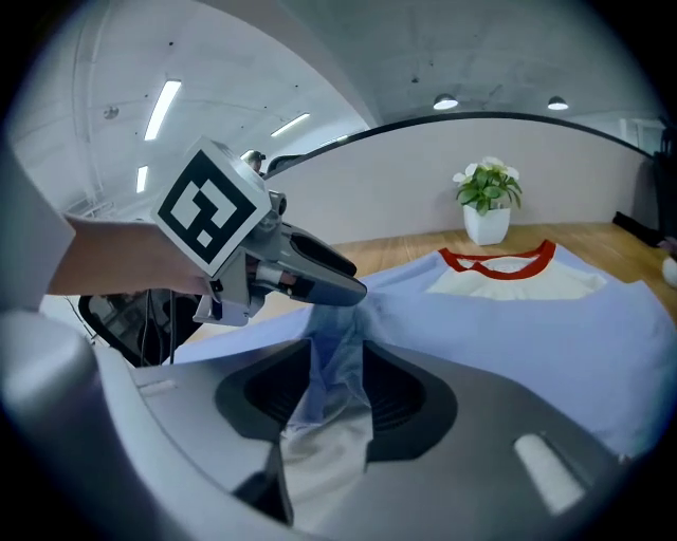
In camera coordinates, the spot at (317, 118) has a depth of 359.5 cm.
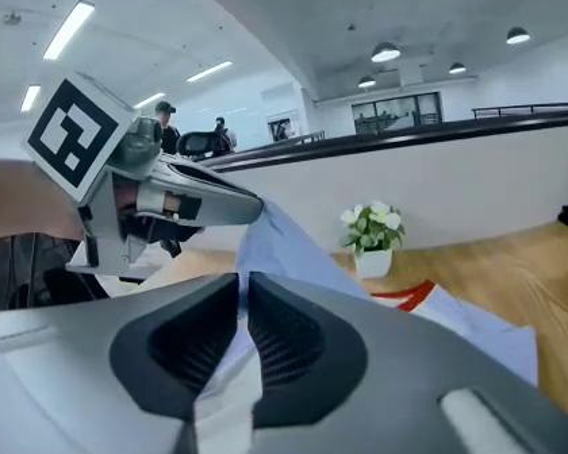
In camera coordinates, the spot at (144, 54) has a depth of 263.4 cm.
